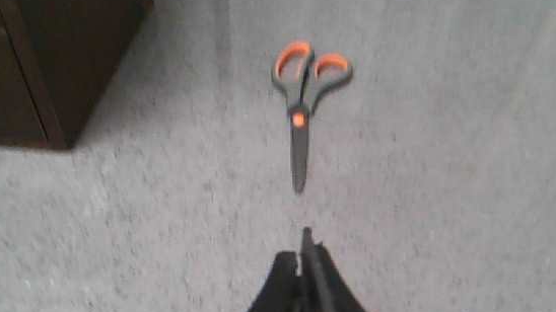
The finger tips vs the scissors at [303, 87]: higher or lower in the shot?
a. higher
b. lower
b
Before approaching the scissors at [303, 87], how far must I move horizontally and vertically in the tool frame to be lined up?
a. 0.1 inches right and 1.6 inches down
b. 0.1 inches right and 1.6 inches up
a
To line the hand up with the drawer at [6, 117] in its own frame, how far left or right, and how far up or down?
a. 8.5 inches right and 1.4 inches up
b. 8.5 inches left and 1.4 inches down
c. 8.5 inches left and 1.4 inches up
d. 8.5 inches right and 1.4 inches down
b
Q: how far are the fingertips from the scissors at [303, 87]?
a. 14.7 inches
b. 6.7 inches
a
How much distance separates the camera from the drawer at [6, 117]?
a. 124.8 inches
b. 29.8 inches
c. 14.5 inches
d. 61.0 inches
c
